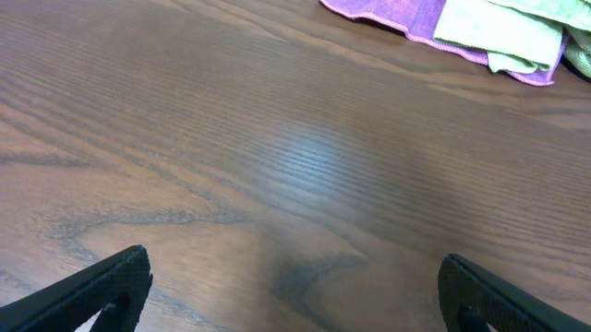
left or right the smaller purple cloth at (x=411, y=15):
right
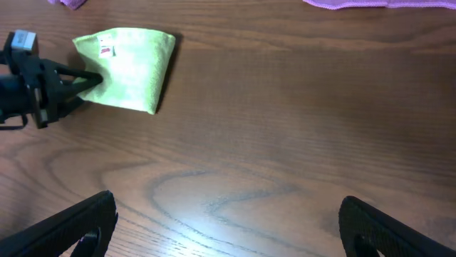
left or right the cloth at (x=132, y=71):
left
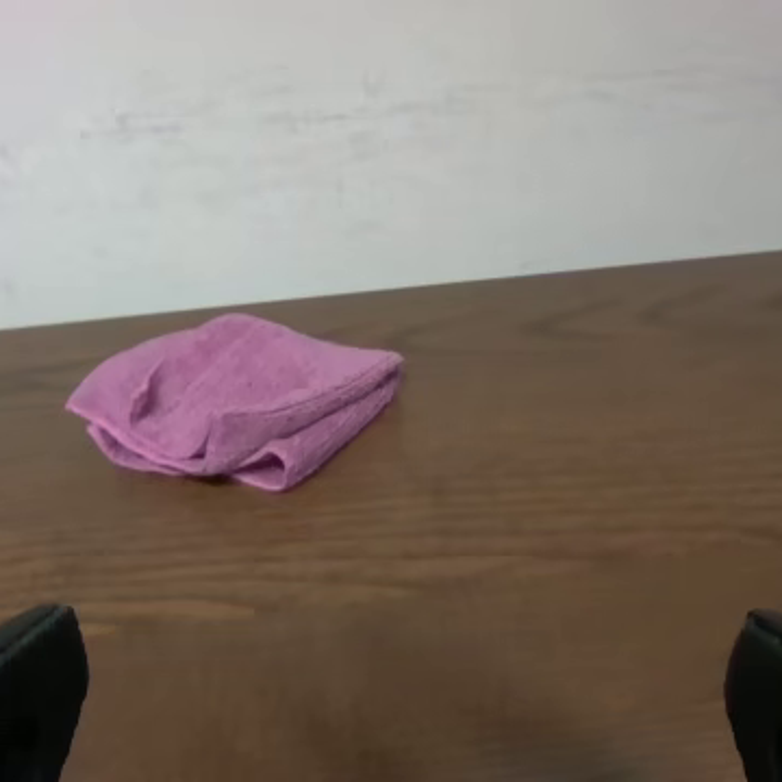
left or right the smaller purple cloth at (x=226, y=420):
left
